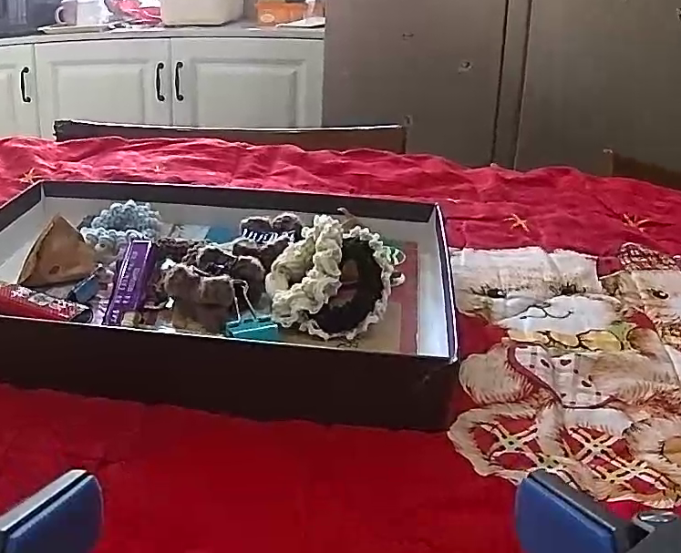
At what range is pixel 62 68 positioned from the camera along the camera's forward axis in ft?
6.154

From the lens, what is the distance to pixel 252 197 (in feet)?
1.675

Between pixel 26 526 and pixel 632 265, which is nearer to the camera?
pixel 26 526

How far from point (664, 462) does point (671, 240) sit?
0.324m

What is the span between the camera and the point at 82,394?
334 mm

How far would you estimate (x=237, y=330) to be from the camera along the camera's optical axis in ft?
1.216

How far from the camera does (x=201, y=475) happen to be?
28.8 centimetres

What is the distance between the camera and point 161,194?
51.7 centimetres

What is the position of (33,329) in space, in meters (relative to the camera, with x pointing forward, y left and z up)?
(0.318, 0.155, -0.026)

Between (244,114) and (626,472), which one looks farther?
(244,114)

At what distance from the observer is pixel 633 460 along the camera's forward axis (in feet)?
0.999

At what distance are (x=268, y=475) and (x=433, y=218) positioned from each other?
26.9cm

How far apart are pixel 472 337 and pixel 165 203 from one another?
0.859 ft

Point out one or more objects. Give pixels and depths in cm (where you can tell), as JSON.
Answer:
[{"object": "teal clip", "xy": [251, 326]}, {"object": "purple bar", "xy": [129, 280], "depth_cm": 39.3}, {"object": "shallow black box", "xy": [170, 371], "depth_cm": 32.1}, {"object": "red lighter", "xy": [34, 304]}]

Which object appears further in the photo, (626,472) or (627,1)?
(627,1)

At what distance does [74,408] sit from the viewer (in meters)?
0.324

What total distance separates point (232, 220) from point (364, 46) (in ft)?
3.491

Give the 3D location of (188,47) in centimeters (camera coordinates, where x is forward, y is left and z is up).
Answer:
(184.2, 43.0, 66.1)
